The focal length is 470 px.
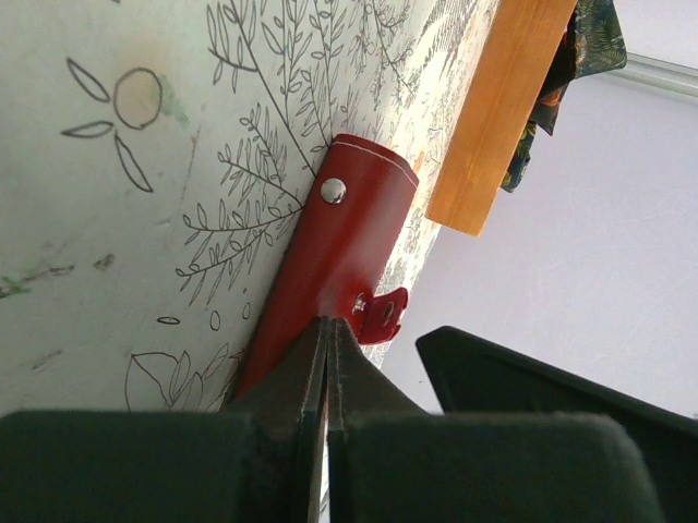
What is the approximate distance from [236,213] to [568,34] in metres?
0.349

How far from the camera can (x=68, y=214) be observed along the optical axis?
5.6 cm

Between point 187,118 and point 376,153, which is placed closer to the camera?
point 187,118

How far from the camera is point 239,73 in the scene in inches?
3.07

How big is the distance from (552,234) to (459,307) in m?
0.164

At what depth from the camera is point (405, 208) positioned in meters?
0.169

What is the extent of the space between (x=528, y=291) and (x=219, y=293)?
599mm

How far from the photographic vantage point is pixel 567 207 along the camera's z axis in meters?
0.661

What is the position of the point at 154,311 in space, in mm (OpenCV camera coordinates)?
(-34, 9, 81)

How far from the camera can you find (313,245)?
12.7 centimetres

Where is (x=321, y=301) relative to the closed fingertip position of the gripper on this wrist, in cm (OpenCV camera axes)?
(-0.1, -0.9, -1.3)

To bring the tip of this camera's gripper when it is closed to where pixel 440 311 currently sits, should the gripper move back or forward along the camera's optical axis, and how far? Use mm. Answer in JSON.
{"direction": "forward", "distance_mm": 494}

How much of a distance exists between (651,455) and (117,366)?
0.126m

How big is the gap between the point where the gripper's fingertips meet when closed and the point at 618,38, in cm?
33.3

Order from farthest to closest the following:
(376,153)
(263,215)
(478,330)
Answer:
1. (478,330)
2. (376,153)
3. (263,215)

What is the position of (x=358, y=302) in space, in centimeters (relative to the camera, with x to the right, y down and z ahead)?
(0.3, 1.5, 16.9)

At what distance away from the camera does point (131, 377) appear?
3.23 inches

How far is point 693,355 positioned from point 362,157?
64.5cm

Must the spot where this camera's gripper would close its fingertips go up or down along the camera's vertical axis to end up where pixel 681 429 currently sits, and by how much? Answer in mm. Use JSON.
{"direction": "down", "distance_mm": 21}

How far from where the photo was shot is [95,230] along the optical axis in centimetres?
6.1

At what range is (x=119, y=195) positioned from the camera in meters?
0.063

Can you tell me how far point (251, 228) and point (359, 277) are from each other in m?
0.058

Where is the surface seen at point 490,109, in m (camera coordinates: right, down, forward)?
(0.107, -0.115, 0.359)

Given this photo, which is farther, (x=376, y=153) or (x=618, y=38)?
(x=618, y=38)

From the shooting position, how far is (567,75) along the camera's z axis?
0.376 m

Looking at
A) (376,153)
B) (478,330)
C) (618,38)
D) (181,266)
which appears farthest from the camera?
(478,330)

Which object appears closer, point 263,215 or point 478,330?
point 263,215
